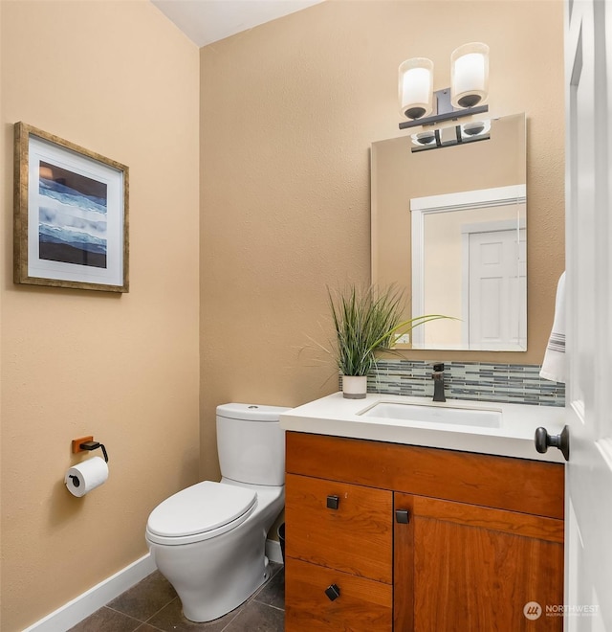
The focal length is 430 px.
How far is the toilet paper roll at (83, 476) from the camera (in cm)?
162.9
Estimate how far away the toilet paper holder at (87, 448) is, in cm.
171.4
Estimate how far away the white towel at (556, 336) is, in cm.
125.0
